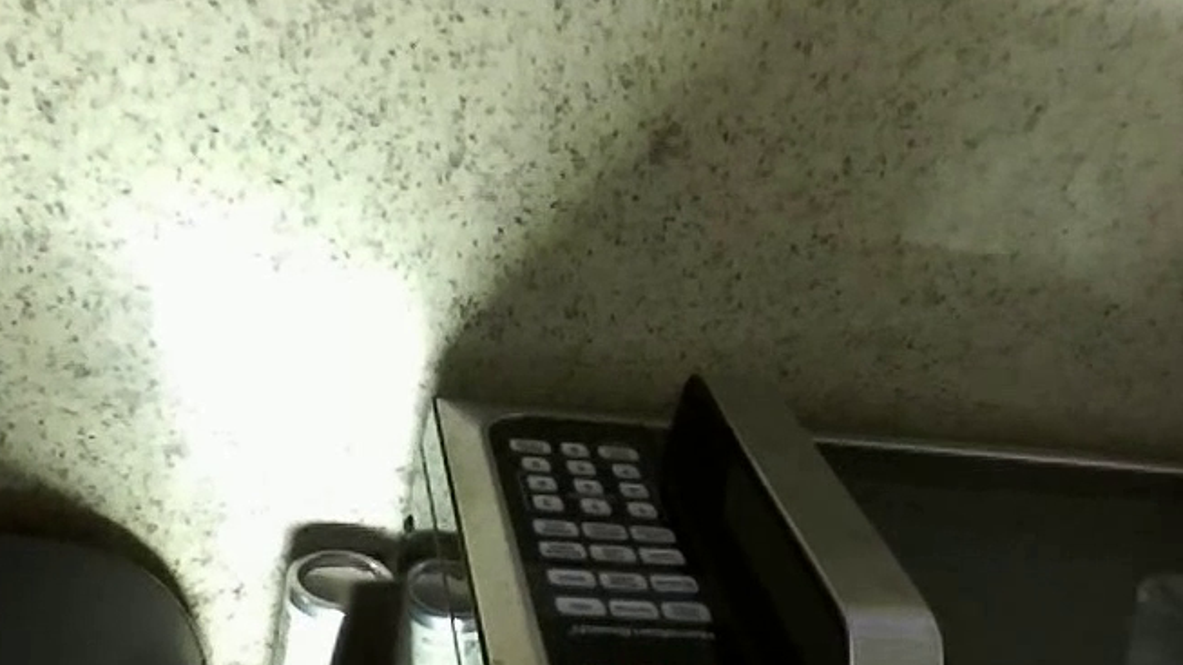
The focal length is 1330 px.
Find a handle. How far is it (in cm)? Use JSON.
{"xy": [841, 633], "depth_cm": 41.2}
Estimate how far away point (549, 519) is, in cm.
50.2
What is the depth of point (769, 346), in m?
0.632
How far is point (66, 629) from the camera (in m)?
0.563
